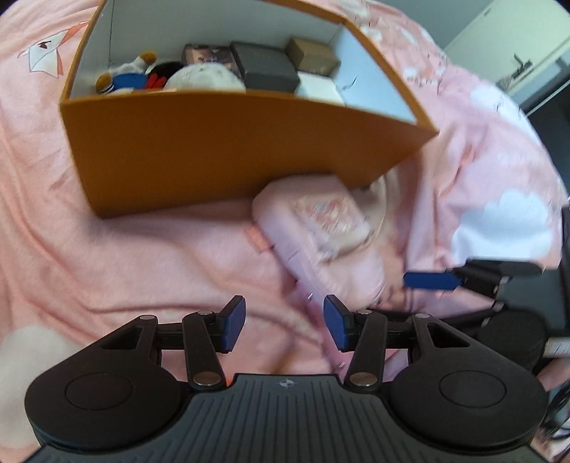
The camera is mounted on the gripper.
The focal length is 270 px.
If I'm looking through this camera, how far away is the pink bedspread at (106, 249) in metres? 0.152
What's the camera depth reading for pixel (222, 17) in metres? 0.225
